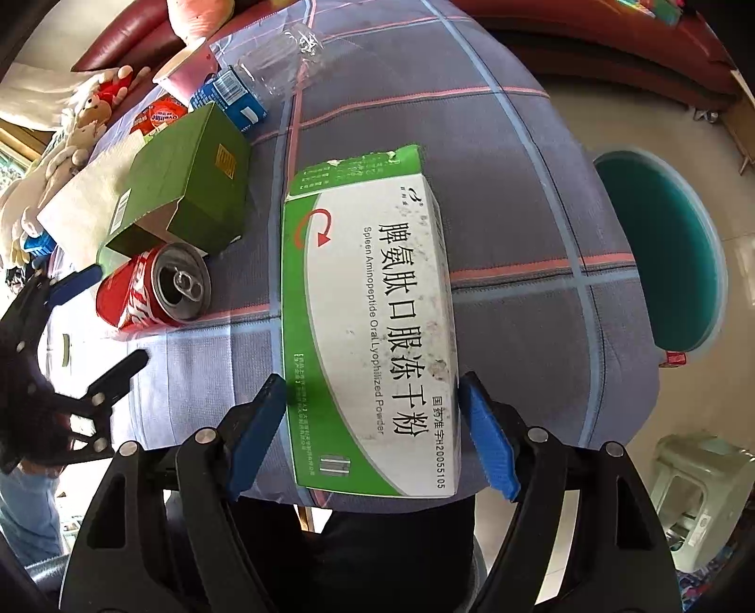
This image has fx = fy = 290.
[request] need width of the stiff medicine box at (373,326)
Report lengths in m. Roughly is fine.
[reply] Approximately 0.07 m.
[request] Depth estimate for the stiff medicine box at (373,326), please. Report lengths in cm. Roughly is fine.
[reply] Approximately 11 cm.
